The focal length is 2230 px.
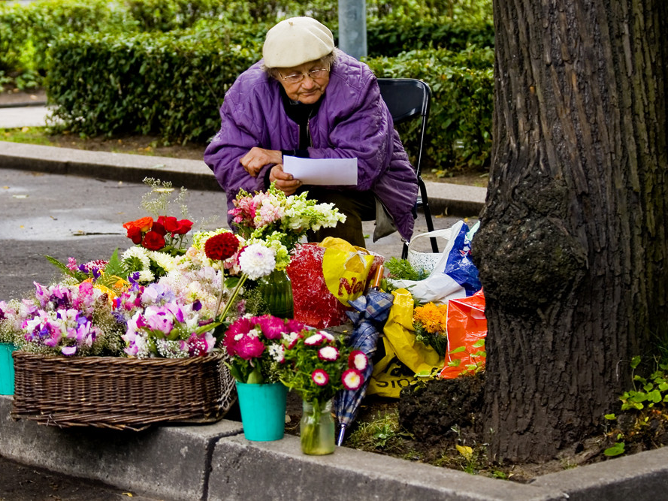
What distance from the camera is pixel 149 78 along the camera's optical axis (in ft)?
75.3

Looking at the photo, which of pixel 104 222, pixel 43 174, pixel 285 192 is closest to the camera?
pixel 285 192

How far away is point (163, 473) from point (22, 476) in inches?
26.9

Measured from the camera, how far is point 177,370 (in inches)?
272

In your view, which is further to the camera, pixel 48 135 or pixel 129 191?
pixel 48 135

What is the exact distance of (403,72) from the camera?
19.3 metres

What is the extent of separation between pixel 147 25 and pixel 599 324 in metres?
28.2

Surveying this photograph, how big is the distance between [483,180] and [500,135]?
11.7 meters

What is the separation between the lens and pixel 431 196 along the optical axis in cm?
1697

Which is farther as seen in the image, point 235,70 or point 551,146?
point 235,70

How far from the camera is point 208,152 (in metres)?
10.3

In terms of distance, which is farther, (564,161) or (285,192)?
(285,192)

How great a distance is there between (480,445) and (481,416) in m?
0.10

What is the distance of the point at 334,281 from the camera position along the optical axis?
8.40 meters

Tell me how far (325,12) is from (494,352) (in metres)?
24.2

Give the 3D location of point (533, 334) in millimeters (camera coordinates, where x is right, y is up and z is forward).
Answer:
(593, -250, 6603)

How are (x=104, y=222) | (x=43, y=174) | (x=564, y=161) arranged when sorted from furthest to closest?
(x=43, y=174)
(x=104, y=222)
(x=564, y=161)

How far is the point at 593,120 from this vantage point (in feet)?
21.0

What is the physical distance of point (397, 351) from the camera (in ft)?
26.1

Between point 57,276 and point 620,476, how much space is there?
7.36 meters

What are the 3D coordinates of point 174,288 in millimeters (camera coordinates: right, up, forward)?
(-569, -134, 7956)

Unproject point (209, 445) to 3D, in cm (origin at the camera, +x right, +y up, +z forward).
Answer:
(-38, -60, 686)

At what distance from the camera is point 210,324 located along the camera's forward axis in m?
7.22
